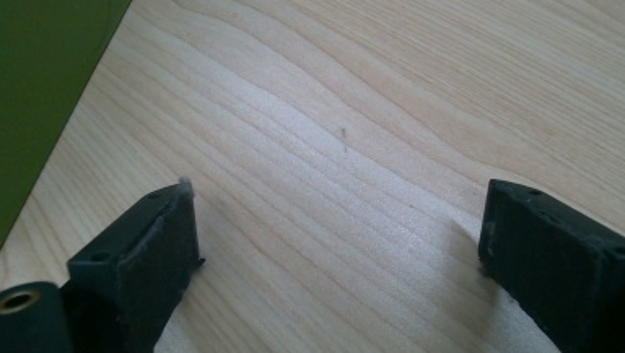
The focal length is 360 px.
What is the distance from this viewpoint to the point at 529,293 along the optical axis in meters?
0.072

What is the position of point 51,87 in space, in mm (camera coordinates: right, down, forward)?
(-86, -29, 114)

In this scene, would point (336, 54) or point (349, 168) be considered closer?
point (349, 168)

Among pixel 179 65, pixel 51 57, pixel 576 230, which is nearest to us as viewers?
pixel 576 230

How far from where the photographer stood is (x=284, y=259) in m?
0.100

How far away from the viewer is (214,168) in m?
0.114

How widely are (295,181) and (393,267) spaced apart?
39 millimetres

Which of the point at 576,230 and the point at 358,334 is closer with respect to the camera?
the point at 576,230

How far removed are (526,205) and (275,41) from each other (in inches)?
4.29

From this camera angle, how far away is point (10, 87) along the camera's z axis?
10.0 cm

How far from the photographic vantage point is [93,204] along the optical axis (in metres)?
0.107

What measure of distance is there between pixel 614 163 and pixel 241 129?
0.124m

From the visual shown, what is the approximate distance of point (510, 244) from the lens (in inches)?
3.03

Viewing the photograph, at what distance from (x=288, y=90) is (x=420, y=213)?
0.209ft

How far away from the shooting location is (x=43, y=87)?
11.1 centimetres

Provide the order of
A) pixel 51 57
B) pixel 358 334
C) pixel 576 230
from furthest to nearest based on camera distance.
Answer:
pixel 51 57 > pixel 358 334 > pixel 576 230

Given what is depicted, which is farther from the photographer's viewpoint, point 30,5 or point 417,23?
point 417,23

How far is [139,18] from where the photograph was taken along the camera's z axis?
0.148 metres

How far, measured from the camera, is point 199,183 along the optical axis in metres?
0.111

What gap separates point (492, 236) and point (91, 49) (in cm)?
14.8

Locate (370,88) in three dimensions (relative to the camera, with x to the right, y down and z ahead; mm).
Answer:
(21, -32, 130)

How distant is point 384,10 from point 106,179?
12.7 cm

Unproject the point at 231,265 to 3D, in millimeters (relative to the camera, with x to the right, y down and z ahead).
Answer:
(-23, 25, 99)
